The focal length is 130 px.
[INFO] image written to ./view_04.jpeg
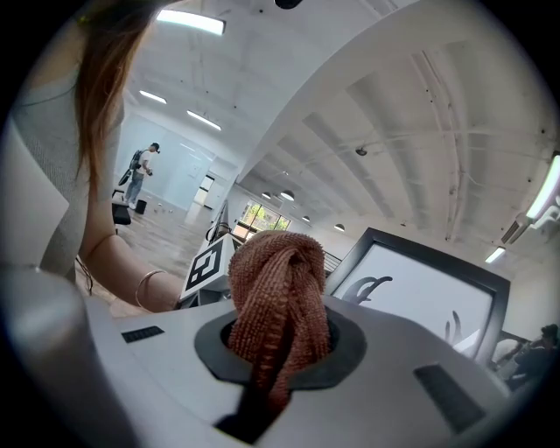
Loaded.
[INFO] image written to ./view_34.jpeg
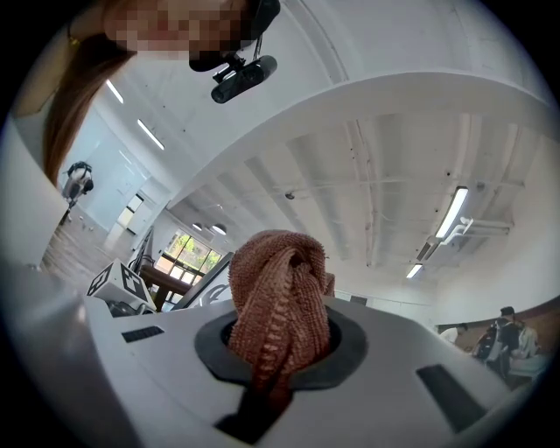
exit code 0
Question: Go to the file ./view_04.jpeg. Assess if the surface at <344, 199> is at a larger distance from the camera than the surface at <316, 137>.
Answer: yes

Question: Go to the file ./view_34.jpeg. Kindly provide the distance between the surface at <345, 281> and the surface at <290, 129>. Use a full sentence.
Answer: The distance separating the surface at <345, 281> and the surface at <290, 129> is roughly 21.9 feet.

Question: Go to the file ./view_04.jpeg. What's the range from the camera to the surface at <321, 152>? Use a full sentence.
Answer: The camera is separated from the surface at <321, 152> by 12.7 feet.

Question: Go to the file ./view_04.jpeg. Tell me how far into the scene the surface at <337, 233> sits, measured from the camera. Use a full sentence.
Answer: As far as I can tell, the surface at <337, 233> is 22.9 feet from the camera.

